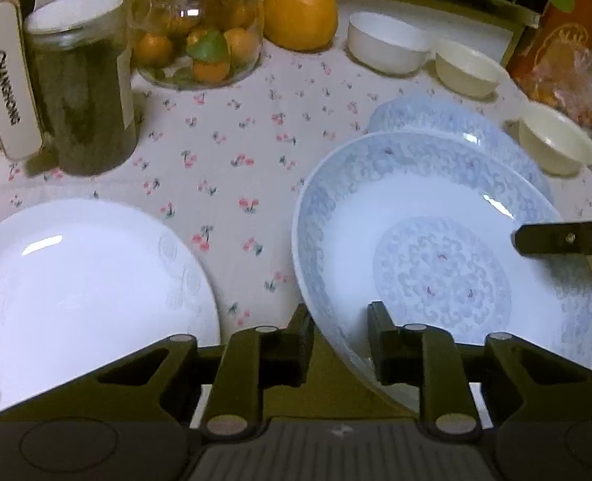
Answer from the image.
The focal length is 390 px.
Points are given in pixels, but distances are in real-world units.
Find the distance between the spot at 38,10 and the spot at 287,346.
around 27 cm
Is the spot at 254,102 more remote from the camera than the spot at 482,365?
yes
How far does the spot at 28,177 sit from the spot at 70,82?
around 10 cm
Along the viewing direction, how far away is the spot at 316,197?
around 18 cm
